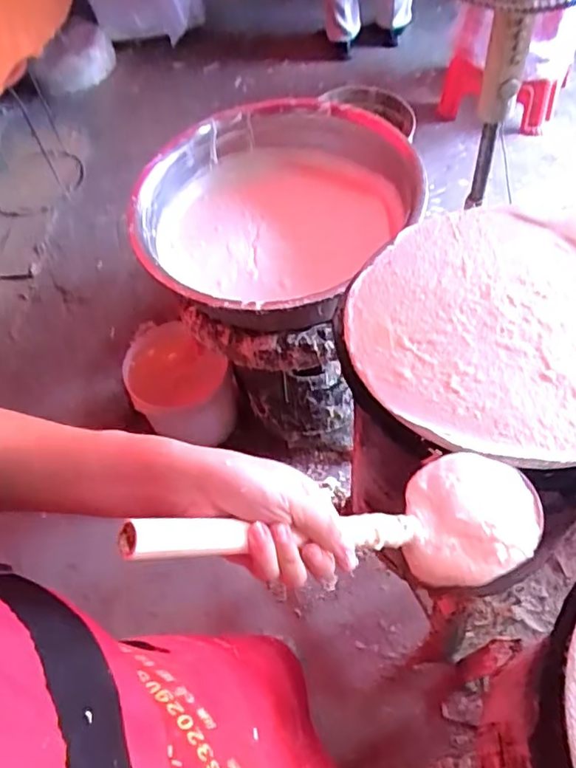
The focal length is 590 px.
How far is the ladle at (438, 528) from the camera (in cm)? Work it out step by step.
Edge pixels: (124, 523), (544, 523)
Physical size: about 28.9 cm
Size in the image = 544 - 124 = 420 px
Distance = focal length * physical size / size in the image = 590 * 28.9 / 420 = 40.6 cm
